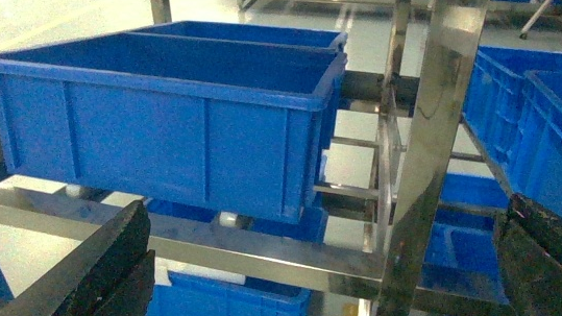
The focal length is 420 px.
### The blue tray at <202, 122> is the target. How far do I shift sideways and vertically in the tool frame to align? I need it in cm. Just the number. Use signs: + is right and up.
-10.8, -18.7

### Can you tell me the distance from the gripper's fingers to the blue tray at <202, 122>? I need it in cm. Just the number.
41.7

